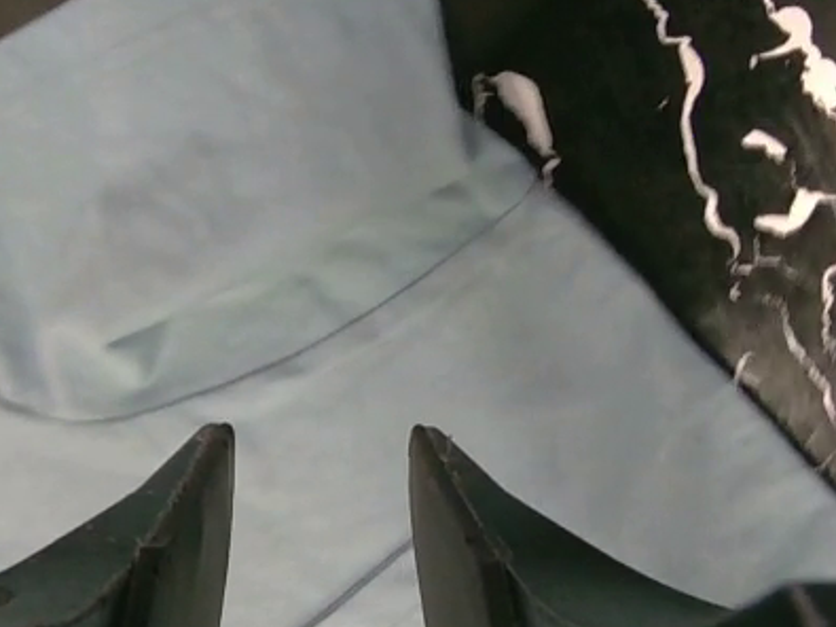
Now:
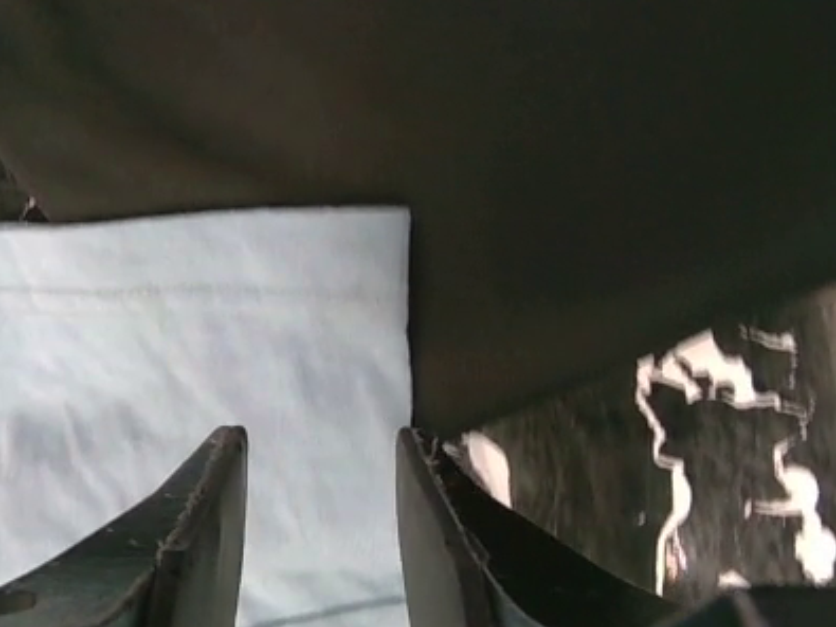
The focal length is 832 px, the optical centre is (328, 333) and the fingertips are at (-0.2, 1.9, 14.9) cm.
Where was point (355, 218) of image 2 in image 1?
out of view
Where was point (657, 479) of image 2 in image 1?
[669, 59]
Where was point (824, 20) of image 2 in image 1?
out of view
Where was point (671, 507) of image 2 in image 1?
[687, 81]
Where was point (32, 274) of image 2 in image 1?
[94, 38]
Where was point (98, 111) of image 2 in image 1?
out of view
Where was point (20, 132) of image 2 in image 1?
out of view
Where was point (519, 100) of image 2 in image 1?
out of view
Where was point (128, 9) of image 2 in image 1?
out of view
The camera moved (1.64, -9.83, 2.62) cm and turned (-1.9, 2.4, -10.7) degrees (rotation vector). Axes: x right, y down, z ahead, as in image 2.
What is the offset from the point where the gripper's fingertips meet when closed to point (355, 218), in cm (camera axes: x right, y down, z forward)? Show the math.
In image 1: out of view, so can't triangulate
Depth by eye ≈ 18.6 cm
Right of the camera = (x − centre x) × depth / focal length = (355 − 328) × 18.6 / 832 = 0.6 cm
Down from the camera = (y − centre y) × depth / focal length = (218 − 333) × 18.6 / 832 = -2.6 cm
From the fingertips = (right, down, depth) − fingertips = (0.6, -2.6, 18.6) − (-0.2, 1.9, 14.9) = (0.8, -4.5, 3.7) cm
Between the fingers? no
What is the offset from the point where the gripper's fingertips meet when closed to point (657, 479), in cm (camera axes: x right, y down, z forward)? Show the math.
In image 1: (669, 59)
Lens distortion: small
With the camera's turn undone = (669, 59) rotated by (1.9, -2.4, 10.7) degrees = (679, 98)
Disparity in y = 98 − 479 = -381 px
Pixels from centre = 98 − 333 = -235 px
Depth = (focal length × move down − pixels from centre × move ahead) / disparity = (832 × (-9.83) − (-235) × 2.62) / (-381) = (-8178.56 − (-615.7)) / (-381) = -7562.86 / (-381) = 19.9 cm
Right of the camera = (x − centre x) × depth / focal length = (657 − 328) × 19.9 / 832 = 7.9 cm
Down from the camera = (y − centre y) × depth / focal length = (479 − 333) × 19.9 / 832 = 3.5 cm
From the fingertips = (right, down, depth) − fingertips = (7.9, 3.5, 19.9) − (-0.2, 1.9, 14.9) = (8.1, 1.6, 5.0) cm
Between the fingers? no
